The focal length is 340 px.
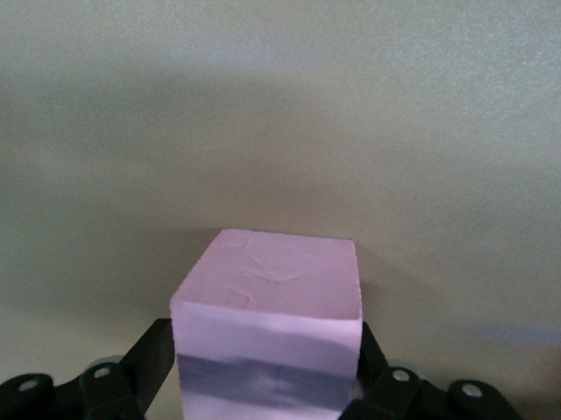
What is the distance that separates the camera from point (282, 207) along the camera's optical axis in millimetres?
156

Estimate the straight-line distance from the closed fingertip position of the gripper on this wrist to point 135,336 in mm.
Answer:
82

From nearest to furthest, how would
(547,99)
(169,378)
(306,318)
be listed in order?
(306,318) < (547,99) < (169,378)

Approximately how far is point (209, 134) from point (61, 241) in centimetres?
10.3

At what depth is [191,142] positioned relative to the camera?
0.491 feet

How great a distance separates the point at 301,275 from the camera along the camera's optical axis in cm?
12.3

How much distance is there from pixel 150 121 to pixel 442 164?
126 mm

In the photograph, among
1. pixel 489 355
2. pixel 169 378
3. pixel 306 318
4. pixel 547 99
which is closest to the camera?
pixel 306 318

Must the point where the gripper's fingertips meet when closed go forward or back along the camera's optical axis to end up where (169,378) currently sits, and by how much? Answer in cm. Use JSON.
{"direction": "forward", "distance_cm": 3.8}

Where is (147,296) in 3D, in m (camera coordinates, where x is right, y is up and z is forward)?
(-0.074, -0.045, 0.184)

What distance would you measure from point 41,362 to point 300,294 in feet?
0.655

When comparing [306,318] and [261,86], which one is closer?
[306,318]

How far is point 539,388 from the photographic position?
174 mm

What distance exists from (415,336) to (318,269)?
8.0 cm

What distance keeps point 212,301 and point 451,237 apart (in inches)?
4.28

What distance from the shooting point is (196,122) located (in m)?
0.146

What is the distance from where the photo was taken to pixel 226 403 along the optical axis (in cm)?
11.6

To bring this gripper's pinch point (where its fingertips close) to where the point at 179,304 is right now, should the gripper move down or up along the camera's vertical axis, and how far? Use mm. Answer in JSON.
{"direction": "up", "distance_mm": 35}

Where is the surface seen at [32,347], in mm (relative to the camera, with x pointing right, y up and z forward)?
(-156, -84, 209)

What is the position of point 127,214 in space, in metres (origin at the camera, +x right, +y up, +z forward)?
(-0.077, -0.001, 0.167)

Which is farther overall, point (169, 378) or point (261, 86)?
point (169, 378)

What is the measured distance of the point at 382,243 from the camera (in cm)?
15.6

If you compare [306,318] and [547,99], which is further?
[547,99]

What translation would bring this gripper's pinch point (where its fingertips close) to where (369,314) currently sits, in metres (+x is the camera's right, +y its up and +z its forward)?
(0.054, 0.011, 0.006)

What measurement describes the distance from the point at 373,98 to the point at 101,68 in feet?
0.375

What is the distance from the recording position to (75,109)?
0.150 m

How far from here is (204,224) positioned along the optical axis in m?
0.164
